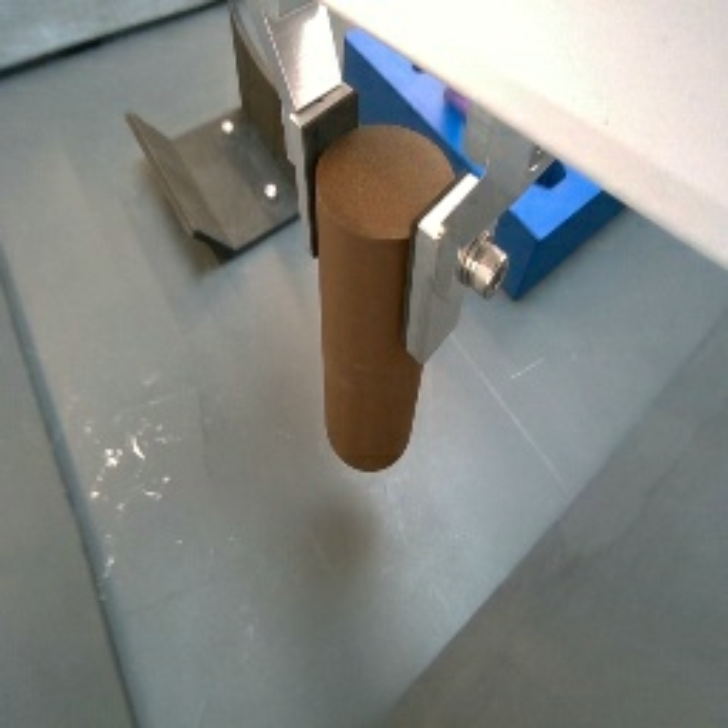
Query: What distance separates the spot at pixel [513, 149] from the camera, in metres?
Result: Looks like 0.096 metres.
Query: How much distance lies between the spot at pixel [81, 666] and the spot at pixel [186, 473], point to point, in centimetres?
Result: 8.8 centimetres
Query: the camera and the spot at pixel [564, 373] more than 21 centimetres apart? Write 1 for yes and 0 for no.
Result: 1
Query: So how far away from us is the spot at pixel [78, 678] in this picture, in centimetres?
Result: It's roughly 20.4 centimetres from the lens.
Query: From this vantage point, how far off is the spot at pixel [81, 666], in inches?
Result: 8.2 inches from the camera.
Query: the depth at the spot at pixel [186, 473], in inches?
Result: I'd say 10.6 inches.
